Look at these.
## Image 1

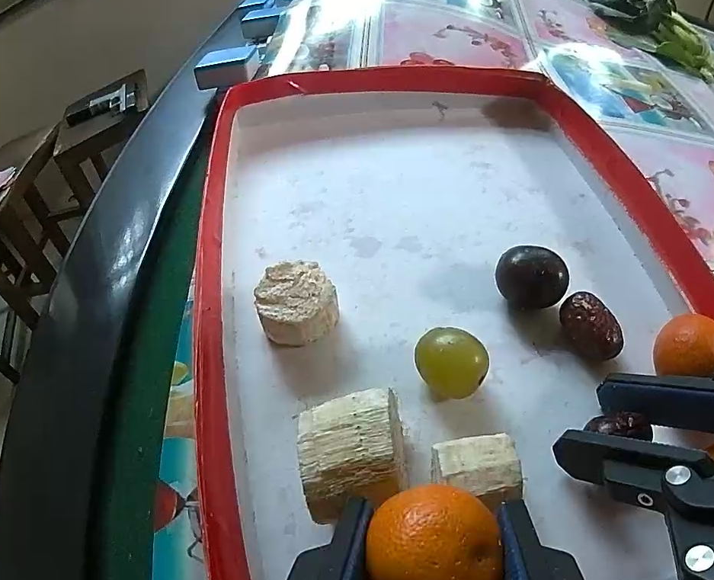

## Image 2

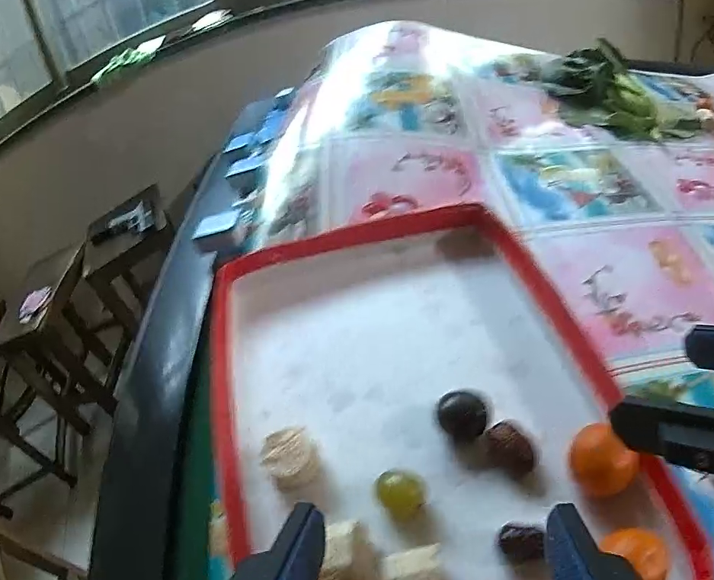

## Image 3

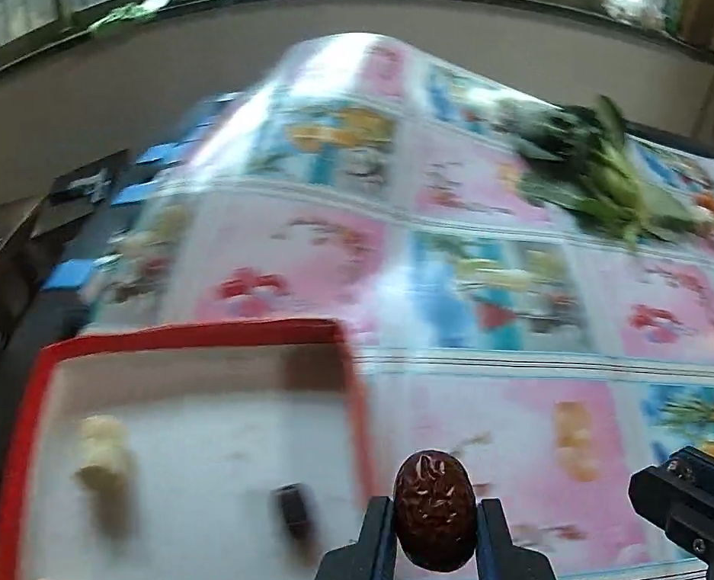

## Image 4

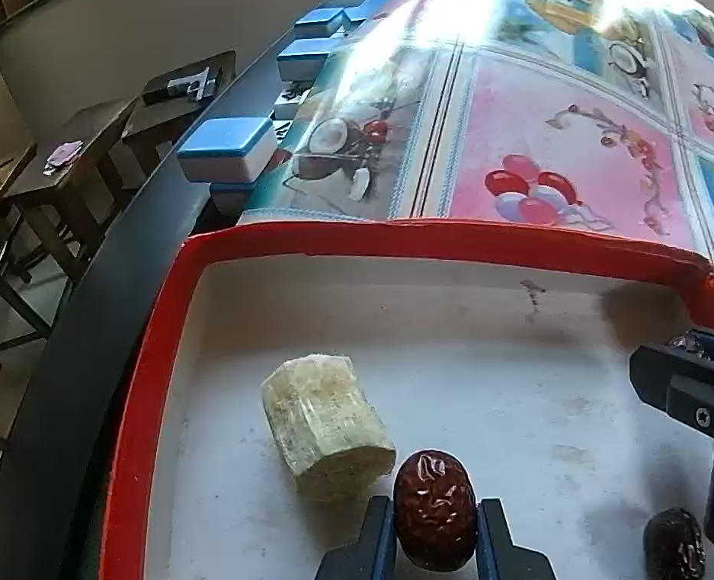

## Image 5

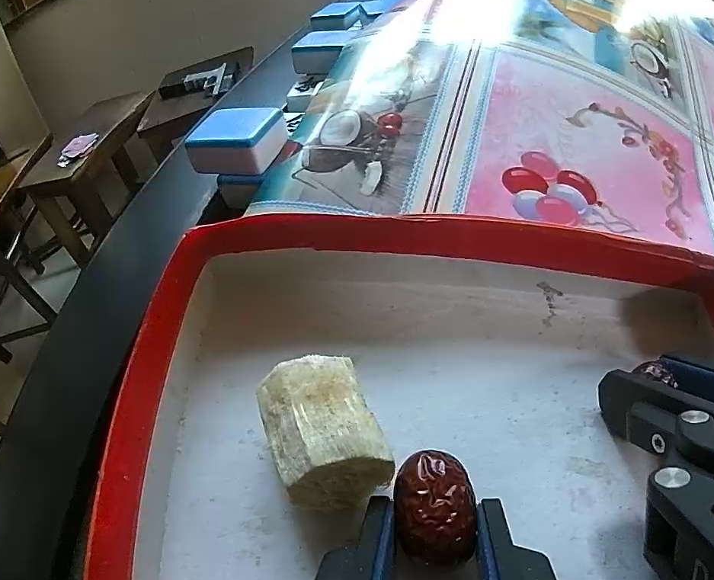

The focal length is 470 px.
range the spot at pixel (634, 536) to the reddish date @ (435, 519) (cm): 6
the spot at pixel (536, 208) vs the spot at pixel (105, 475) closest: spot at pixel (105, 475)
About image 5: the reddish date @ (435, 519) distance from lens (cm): 10
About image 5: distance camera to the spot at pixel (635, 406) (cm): 11
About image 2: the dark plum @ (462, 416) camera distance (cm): 22
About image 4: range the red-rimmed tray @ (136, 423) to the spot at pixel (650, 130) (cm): 29
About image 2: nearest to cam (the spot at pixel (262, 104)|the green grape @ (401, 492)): green grape @ (401, 492)
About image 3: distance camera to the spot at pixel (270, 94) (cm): 45
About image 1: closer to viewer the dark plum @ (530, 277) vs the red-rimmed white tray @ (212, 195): dark plum
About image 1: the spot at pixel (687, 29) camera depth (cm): 39
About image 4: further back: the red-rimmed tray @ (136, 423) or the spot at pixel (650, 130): spot at pixel (650, 130)
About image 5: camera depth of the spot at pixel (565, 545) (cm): 11
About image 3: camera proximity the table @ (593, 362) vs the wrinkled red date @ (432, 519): wrinkled red date
